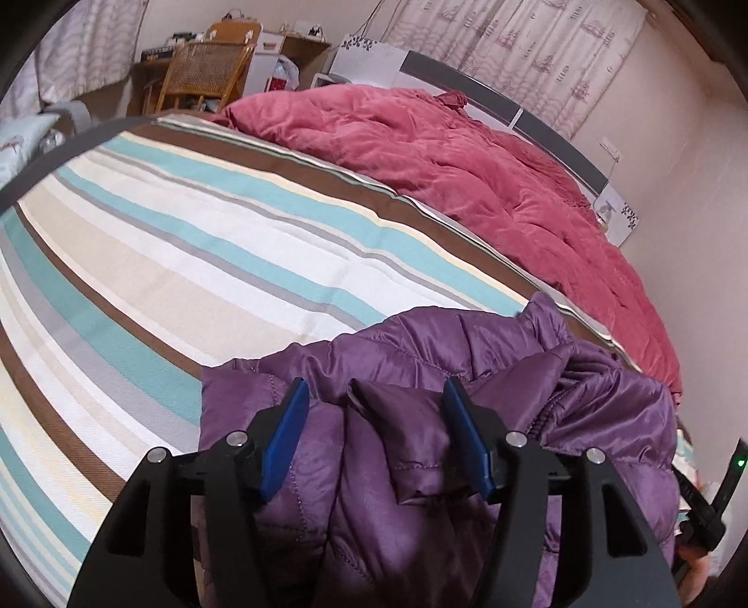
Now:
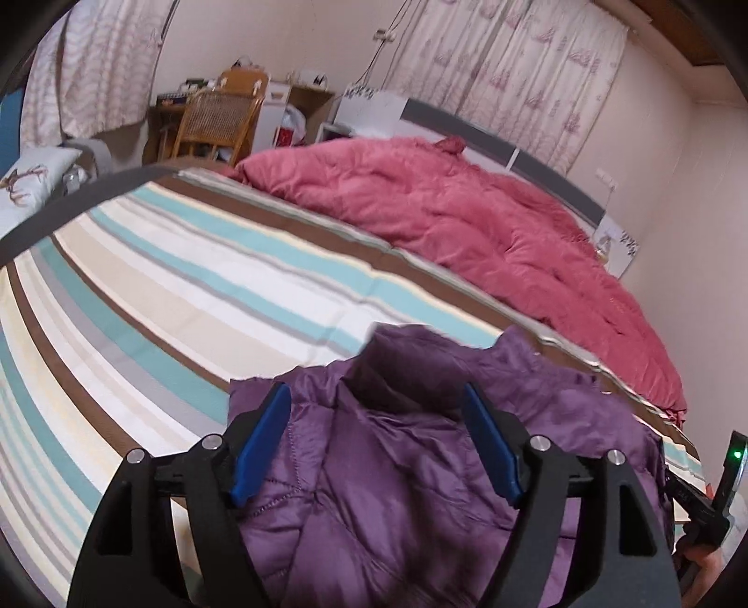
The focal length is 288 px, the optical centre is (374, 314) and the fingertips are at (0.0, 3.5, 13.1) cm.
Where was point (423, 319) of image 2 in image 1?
[439, 278]
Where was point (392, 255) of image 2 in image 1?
[401, 201]
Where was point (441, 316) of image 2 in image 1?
[458, 275]
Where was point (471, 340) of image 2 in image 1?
[494, 305]
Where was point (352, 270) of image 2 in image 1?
[356, 217]
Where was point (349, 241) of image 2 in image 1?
[352, 185]
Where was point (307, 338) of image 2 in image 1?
[303, 302]
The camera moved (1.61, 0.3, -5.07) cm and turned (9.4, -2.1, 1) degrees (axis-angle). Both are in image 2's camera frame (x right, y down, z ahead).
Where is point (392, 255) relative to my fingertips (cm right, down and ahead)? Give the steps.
In image 1: (401, 201)
Lens distortion: small
With the camera's turn undone = (401, 201) rotated by (-9.4, 2.1, -1) degrees = (409, 252)
Disparity in x = 409 - 392 = 17 px
Pixels from centre = 409 - 374 = 35 px
Depth = (focal length × move right - pixels from centre × move ahead) / disparity = (288 × 1.61 - 35 × (-5.07)) / 17 = (463.68 - (-177.45)) / 17 = 641.13 / 17 = 37.7 cm
Right of the camera = (x - centre x) × depth / focal length = (392 - 374) × 37.7 / 288 = 2.4 cm
Down from the camera = (y - centre y) × depth / focal length = (255 - 314) × 37.7 / 288 = -7.7 cm
From the fingertips = (right, down, depth) - fingertips = (2.4, -7.7, 37.7) - (0.0, 3.5, 13.1) = (2.4, -11.2, 24.6) cm
Between the fingers? no
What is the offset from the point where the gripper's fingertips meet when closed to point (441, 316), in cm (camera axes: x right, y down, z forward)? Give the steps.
In image 1: (458, 275)
Lens distortion: too large to triangulate
Depth ≈ 32.0 cm
Right of the camera = (x - centre x) × depth / focal length = (441 - 374) × 32.0 / 288 = 7.4 cm
Down from the camera = (y - centre y) × depth / focal length = (316 - 314) × 32.0 / 288 = 0.2 cm
From the fingertips = (right, down, depth) - fingertips = (7.4, 0.2, 32.0) - (0.0, 3.5, 13.1) = (7.4, -3.3, 18.9) cm
Between the fingers? no
